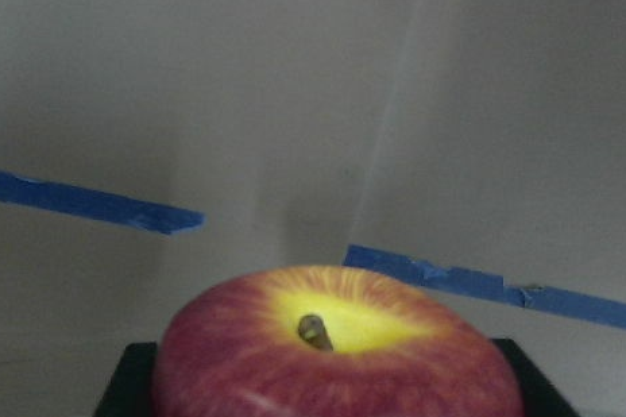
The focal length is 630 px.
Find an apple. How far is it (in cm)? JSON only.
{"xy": [300, 360], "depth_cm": 12.7}
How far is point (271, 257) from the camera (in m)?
0.20
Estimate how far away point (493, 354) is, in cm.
13.3
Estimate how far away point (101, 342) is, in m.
0.20
